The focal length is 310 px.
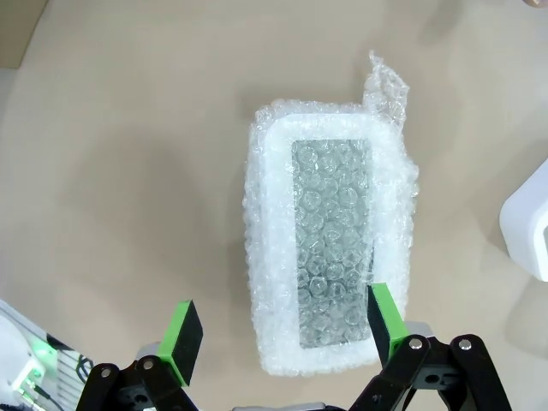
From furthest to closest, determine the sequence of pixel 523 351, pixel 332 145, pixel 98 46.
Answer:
1. pixel 523 351
2. pixel 98 46
3. pixel 332 145

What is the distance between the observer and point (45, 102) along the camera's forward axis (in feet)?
0.594

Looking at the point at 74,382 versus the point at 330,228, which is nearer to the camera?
the point at 330,228

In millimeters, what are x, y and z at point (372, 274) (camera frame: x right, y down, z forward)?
(50, 34, 156)

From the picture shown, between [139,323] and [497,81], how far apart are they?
1.151 ft

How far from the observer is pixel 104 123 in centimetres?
18.9

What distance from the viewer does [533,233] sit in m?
0.172

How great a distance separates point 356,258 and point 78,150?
20.2cm

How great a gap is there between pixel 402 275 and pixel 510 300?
0.631 ft

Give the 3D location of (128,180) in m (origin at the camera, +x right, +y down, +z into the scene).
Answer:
(-0.103, -0.021, 0.200)

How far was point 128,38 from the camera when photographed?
0.174 metres

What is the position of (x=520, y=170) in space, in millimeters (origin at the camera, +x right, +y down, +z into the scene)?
(207, -34, 205)

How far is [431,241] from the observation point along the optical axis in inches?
8.61

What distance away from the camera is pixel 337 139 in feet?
0.480

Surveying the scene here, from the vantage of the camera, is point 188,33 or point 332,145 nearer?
point 332,145

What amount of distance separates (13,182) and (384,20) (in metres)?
0.316

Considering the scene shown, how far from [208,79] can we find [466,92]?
184 millimetres

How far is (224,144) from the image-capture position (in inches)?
7.72

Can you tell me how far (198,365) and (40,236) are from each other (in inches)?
6.97

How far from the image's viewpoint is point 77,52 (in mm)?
173

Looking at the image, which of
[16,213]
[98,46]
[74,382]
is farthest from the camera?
[74,382]

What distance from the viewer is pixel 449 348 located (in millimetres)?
86

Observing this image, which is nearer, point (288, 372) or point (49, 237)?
point (288, 372)
